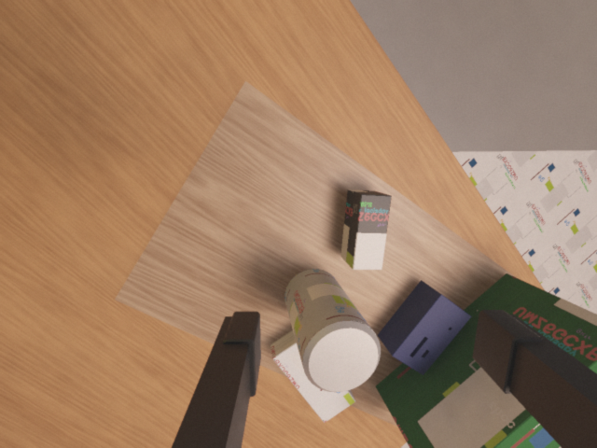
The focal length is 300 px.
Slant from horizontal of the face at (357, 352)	0°
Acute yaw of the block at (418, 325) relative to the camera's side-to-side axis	53°
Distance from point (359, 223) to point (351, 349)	12.0 cm
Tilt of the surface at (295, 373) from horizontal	0°
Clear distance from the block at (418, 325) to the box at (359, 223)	8.0 cm
